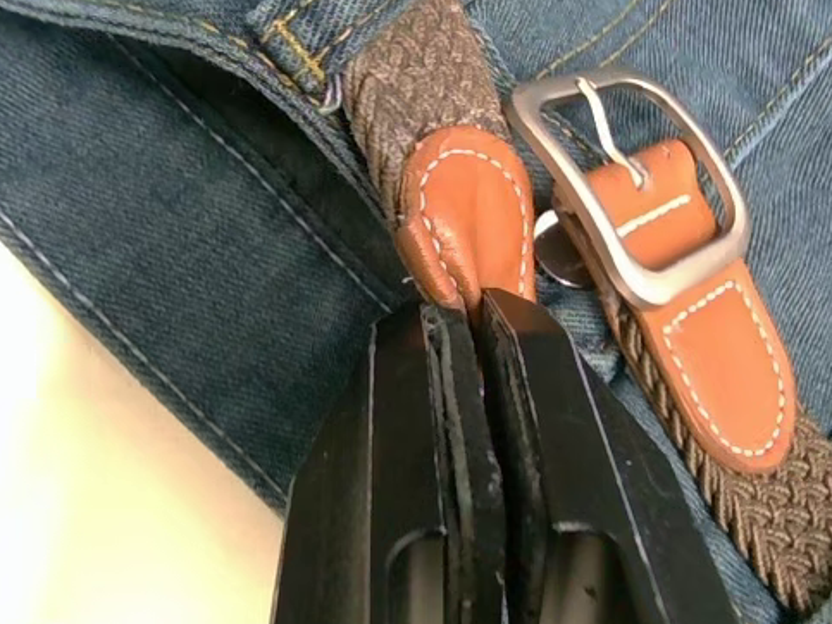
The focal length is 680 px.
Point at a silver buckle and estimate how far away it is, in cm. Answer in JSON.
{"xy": [646, 287], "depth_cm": 10.3}
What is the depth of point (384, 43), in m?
0.099
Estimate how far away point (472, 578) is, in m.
0.061
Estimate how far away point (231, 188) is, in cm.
10.6
